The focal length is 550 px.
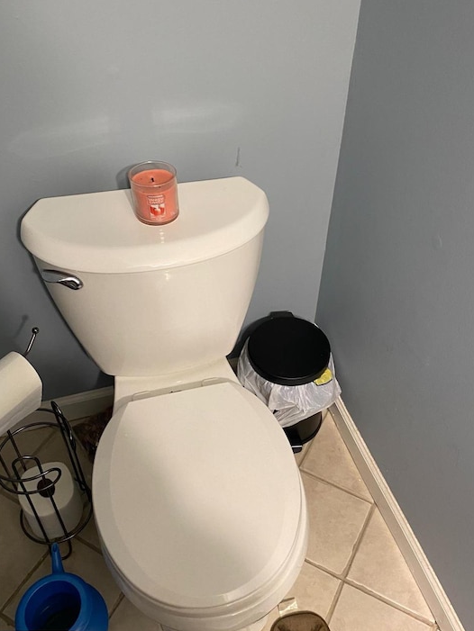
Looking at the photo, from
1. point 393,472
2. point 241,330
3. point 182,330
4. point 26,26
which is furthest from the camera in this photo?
point 241,330

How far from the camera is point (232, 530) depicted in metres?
0.94

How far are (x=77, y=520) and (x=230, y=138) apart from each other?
0.97 meters

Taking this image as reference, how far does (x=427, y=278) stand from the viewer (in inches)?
39.9

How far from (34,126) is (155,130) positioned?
227 millimetres

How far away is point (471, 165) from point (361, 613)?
991 mm

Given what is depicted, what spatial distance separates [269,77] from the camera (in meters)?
1.08

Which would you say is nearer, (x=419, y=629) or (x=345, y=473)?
(x=419, y=629)

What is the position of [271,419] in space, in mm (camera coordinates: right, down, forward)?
(69, 205, 1109)

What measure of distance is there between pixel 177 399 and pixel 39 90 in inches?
25.2

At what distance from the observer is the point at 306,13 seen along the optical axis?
1025mm

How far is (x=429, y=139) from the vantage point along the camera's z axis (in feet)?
3.04

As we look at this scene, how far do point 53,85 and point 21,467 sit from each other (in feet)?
3.18

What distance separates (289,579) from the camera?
95cm

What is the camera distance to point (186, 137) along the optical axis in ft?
3.65

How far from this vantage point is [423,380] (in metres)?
1.10

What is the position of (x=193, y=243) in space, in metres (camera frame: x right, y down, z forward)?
(-0.08, -0.13, 1.01)

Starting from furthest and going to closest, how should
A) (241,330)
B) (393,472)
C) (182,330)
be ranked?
(241,330) → (393,472) → (182,330)

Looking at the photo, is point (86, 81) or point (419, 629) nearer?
point (86, 81)

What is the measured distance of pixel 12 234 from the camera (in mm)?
1162

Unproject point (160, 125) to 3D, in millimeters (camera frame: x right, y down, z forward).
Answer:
(-152, -379, 1085)

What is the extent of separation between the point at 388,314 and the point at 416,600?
2.14 feet
